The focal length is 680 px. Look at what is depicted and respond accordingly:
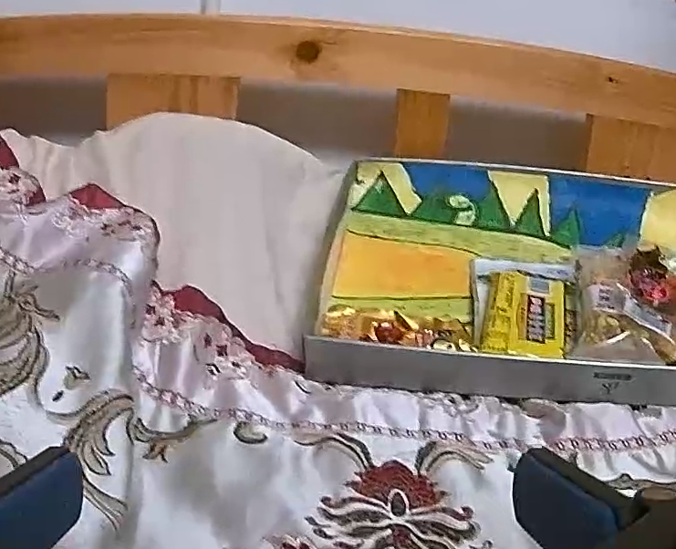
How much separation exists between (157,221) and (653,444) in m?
0.357

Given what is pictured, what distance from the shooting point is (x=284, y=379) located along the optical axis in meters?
0.390

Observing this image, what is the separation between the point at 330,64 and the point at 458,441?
0.354 m

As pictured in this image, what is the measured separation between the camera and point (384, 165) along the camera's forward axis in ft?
1.904

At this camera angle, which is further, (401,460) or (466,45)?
(466,45)

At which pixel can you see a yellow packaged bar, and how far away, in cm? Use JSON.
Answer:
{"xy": [527, 319], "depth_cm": 40.7}

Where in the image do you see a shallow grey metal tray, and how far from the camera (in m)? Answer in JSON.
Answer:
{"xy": [559, 383], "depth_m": 0.373}

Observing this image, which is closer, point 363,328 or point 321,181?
point 363,328

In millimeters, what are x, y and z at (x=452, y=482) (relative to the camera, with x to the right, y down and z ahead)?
(56, 99, 311)

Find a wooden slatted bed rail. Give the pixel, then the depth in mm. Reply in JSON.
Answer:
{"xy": [295, 50], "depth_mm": 559}

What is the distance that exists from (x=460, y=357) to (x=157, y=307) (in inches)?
7.29

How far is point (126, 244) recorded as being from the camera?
38.9 cm

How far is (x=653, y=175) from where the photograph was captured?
615 mm

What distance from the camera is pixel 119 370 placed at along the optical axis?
0.308 meters

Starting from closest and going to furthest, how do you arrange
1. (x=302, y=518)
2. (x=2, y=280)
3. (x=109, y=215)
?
(x=302, y=518) < (x=2, y=280) < (x=109, y=215)

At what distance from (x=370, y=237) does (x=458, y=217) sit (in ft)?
0.265

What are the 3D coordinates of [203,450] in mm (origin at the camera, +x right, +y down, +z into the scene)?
(-65, 86, 320)

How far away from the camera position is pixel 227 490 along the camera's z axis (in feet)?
0.965

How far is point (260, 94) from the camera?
1.908 feet

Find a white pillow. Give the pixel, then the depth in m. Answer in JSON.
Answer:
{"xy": [222, 196], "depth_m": 0.501}

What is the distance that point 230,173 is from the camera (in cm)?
51.7
